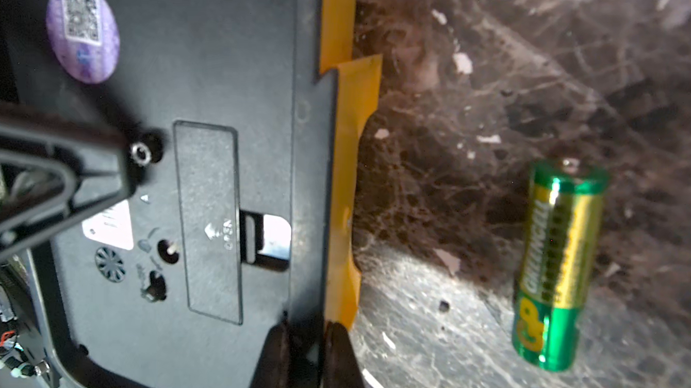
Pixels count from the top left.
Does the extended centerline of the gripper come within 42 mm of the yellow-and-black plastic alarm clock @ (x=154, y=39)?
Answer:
No
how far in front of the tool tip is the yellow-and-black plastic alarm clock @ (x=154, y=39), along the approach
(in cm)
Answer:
Approx. 3.2 cm.
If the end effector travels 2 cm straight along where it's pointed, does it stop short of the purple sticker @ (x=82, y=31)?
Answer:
Yes
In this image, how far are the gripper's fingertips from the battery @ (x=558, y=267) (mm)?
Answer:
About 65 mm.
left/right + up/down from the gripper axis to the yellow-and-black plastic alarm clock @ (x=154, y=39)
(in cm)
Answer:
Move 4.0 cm to the left and 6.9 cm up.
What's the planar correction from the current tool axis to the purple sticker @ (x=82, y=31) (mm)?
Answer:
The in-plane displacement from the gripper axis to the purple sticker @ (x=82, y=31) amounts to 64 mm to the left and 70 mm up.
